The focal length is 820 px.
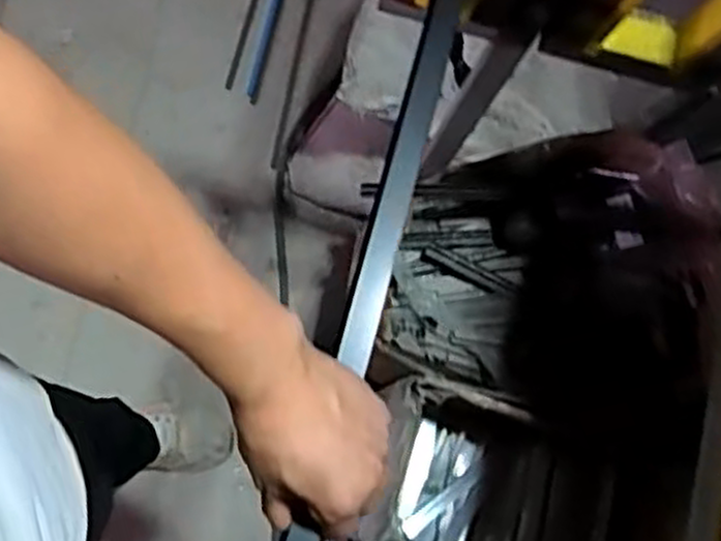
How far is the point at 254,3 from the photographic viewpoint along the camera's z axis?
5.280 feet

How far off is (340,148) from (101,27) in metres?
0.558

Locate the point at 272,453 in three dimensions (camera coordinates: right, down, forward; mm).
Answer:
(-51, 102, 465)

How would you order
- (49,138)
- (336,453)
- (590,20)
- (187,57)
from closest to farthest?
(49,138), (336,453), (590,20), (187,57)

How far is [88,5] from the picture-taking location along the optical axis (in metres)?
1.586

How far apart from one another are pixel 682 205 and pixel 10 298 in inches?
42.74

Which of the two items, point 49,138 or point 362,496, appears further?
point 362,496

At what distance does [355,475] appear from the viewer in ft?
1.551

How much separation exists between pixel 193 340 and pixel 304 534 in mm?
163

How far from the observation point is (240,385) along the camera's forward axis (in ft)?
1.480

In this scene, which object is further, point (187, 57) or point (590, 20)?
point (187, 57)

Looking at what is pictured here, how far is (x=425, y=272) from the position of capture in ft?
3.756

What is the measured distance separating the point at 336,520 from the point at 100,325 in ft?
3.375

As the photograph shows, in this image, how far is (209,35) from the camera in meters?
1.580

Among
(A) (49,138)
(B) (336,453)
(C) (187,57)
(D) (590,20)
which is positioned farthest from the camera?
(C) (187,57)

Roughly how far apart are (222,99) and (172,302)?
119.8 centimetres

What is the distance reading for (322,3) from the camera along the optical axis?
1598 millimetres

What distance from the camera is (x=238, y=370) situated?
0.443m

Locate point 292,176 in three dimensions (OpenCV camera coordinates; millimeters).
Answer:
(-130, -174, 1498)

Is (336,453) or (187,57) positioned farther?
(187,57)

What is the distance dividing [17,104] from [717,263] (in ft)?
3.242

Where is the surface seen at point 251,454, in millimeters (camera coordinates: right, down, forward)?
(-64, 105, 471)

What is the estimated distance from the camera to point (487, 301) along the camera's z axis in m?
1.151
